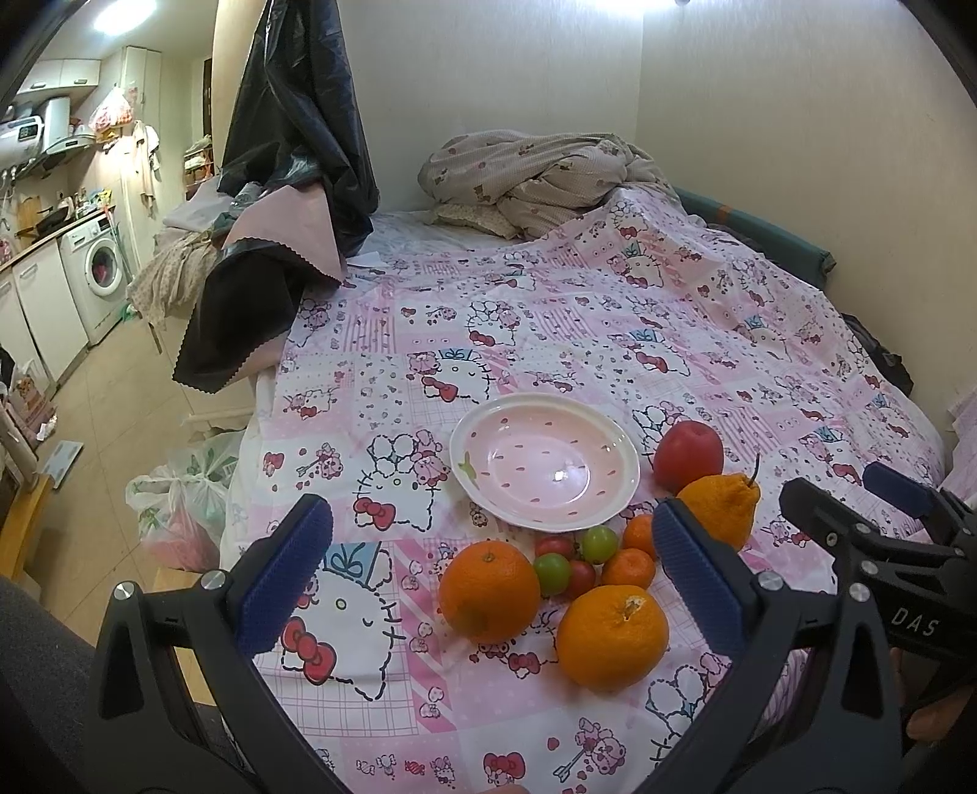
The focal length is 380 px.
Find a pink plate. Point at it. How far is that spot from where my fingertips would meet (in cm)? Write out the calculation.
Where the fingertips would meet: pixel (490, 489), depth ~ 13.1 cm
Pink plate: pixel (544, 462), depth ~ 40.7 cm
Ahead = object depth - fingertip depth = 40.7 - 13.1 = 27.6 cm
Right of the fingertips ~ 5.9 cm
Down from the fingertips ~ 4.3 cm
Straight-line distance = sqrt(ahead**2 + right**2 + down**2) = sqrt(27.6**2 + 5.9**2 + 4.3**2) = 28.5 cm
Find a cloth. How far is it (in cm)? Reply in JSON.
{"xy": [541, 180], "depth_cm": 99.8}
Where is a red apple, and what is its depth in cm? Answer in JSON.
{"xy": [690, 451], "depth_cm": 34.9}
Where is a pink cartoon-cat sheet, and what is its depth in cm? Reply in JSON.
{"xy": [639, 313], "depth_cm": 70.4}
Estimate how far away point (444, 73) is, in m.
1.219
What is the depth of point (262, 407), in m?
0.430
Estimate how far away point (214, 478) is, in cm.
58.4
